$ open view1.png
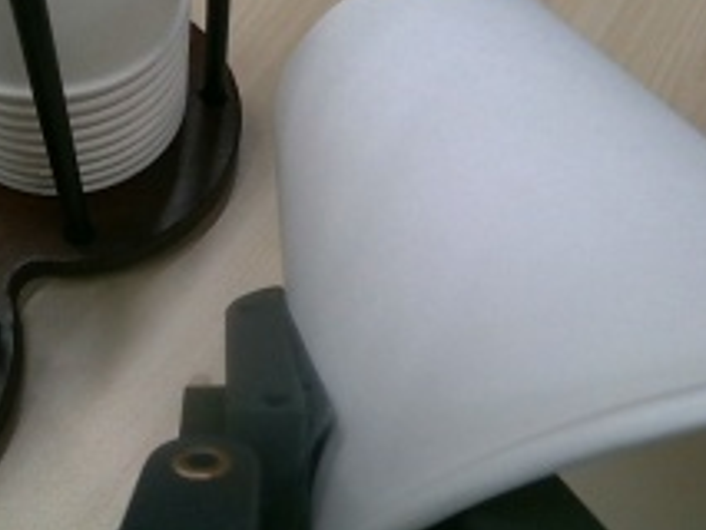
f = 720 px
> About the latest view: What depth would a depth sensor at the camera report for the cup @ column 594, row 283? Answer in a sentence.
Its depth is about 7.4 centimeters.
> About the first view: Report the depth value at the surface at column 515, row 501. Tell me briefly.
Depth: 6.7 centimeters.
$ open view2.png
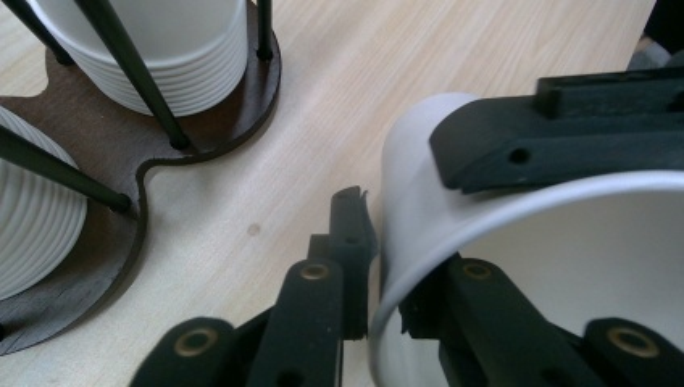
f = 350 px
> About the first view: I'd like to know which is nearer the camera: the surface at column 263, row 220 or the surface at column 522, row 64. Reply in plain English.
The surface at column 522, row 64, by the look of it.
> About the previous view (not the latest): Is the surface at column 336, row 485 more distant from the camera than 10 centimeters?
no
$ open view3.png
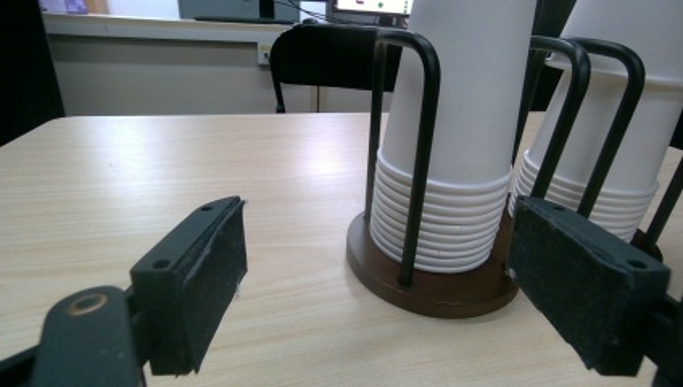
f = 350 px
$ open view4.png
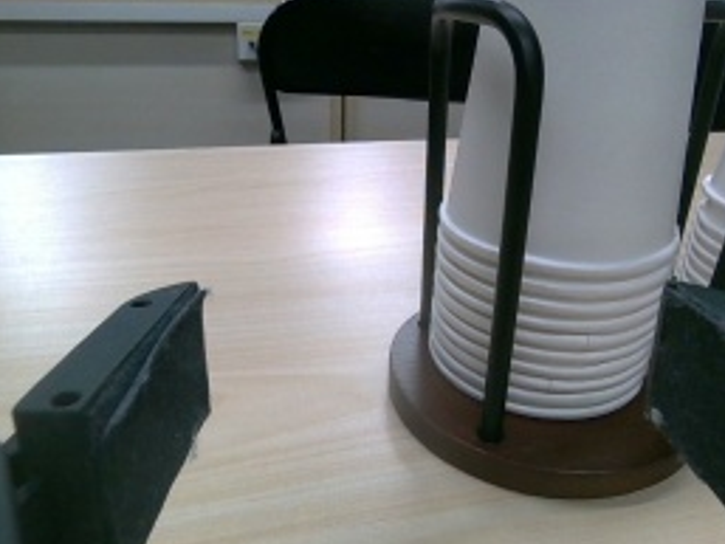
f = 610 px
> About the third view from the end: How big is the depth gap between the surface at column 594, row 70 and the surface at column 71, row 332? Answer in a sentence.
The surface at column 594, row 70 sits 10.7 centimeters further back.
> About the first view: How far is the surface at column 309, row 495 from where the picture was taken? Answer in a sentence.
It's 7.9 centimeters away.
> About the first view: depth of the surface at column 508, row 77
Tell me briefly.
Maybe 10.1 centimeters.
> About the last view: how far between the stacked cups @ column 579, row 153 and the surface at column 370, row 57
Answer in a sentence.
It's about 88.6 centimeters.
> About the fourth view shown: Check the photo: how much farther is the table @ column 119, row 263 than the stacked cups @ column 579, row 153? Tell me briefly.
Around 15.3 centimeters, I think.
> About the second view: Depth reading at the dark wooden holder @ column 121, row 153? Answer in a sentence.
It's roughly 16.0 centimeters from the lens.
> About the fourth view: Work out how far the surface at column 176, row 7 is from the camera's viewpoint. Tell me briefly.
Close to 139.4 centimeters.
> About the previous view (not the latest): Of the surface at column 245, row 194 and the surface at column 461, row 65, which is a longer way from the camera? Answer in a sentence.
The surface at column 245, row 194 is farther.
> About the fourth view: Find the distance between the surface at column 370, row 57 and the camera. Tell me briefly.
Roughly 98.7 centimeters from the viewpoint.
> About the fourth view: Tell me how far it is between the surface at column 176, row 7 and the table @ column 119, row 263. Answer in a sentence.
It comes to 127.1 centimeters.
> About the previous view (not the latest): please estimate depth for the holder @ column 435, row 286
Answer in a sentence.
I'd estimate 18.4 centimeters.
